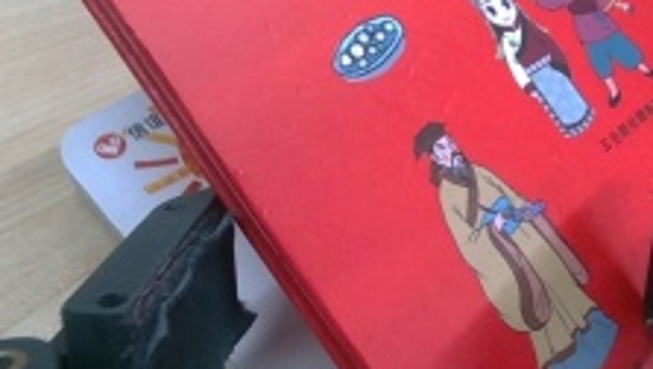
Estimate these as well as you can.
Say which is nearer to the lens: the surface at x=531, y=1 or the card @ x=139, y=153.
A) the card @ x=139, y=153
B) the surface at x=531, y=1
B
distance from camera to the surface at x=259, y=33?
A) 21 mm
B) 42 mm
C) 86 mm
C
Range to the surface at x=613, y=267?
A) 256 mm
B) 181 mm
C) 91 mm
D) 129 mm
C
how far is it the card @ x=139, y=153 to the surface at x=54, y=89
A) 14 mm
B) 23 mm
C) 38 mm
C
Estimate the camera's range to the surface at x=54, y=89.
A) 82 mm
B) 165 mm
B
Say how far the surface at x=613, y=267 is from the surface at x=112, y=153.
A) 105 mm
B) 34 mm
C) 19 mm
D) 60 mm
A
How far apart are the surface at x=531, y=1 and the surface at x=259, y=33 in real space, point to point?
A) 45 mm
B) 91 mm
A
